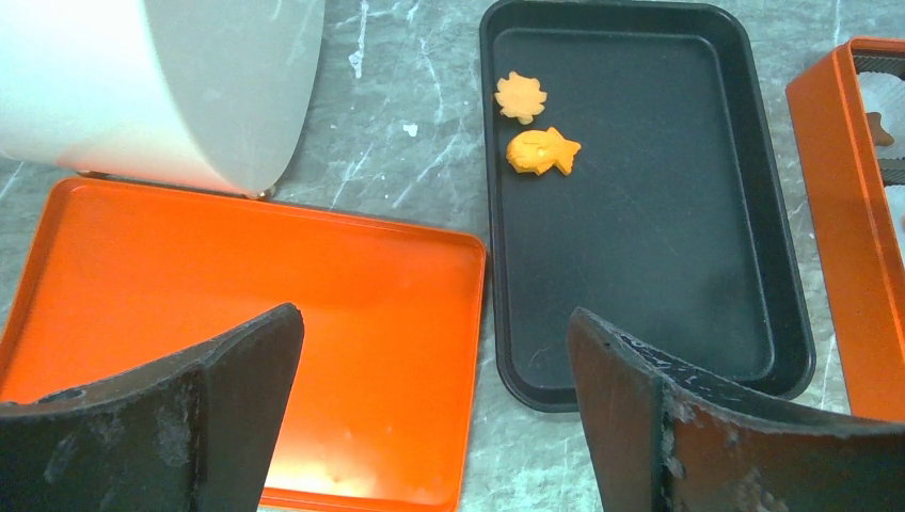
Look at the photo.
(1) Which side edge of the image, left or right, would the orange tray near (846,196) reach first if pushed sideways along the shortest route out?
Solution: right
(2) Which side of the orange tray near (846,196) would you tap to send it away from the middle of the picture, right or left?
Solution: left
